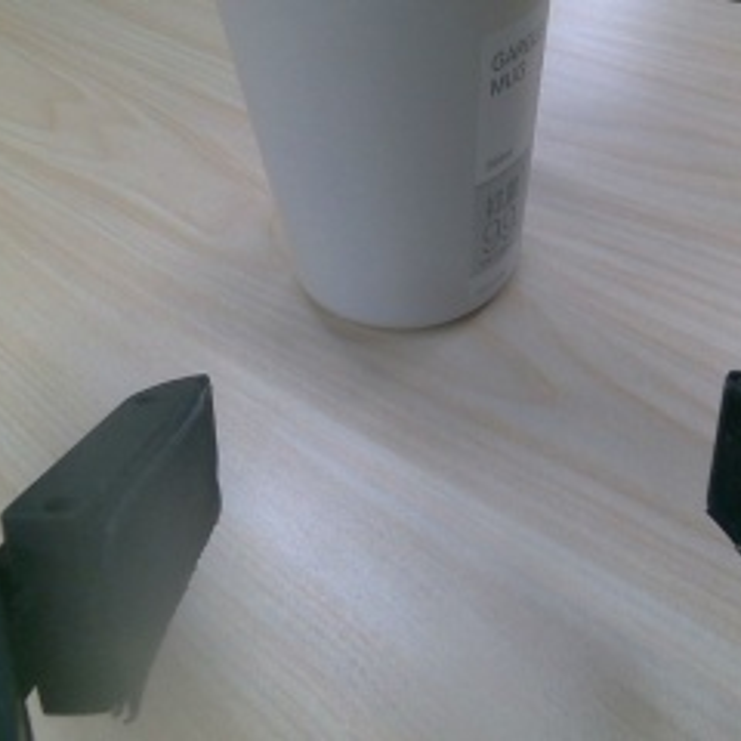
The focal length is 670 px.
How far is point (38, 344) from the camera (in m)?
0.202
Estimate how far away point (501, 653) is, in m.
0.139
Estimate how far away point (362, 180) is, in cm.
15.0
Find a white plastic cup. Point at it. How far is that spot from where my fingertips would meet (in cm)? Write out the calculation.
Where the fingertips would meet: at (459, 409), depth ~ 11.2 cm
White plastic cup: at (390, 84), depth ~ 13.0 cm
Ahead = object depth - fingertip depth = 13.0 - 11.2 = 1.8 cm
Right of the fingertips ~ -1.2 cm
Down from the fingertips ~ -6.2 cm
Distance = sqrt(ahead**2 + right**2 + down**2) = sqrt(1.8**2 + (-1.2)**2 + (-6.2)**2) = 6.6 cm
